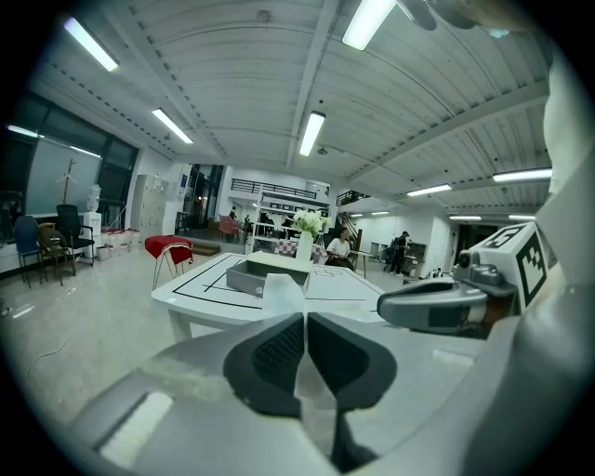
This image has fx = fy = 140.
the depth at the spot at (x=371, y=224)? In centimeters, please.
roughly 543.5 cm
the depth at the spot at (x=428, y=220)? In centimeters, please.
roughly 355.5 cm
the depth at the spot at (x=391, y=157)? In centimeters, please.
roughly 210.2 cm
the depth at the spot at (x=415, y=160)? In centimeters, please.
roughly 204.8 cm
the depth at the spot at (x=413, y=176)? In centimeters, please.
roughly 259.1 cm
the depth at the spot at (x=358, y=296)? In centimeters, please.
roughly 47.1 cm
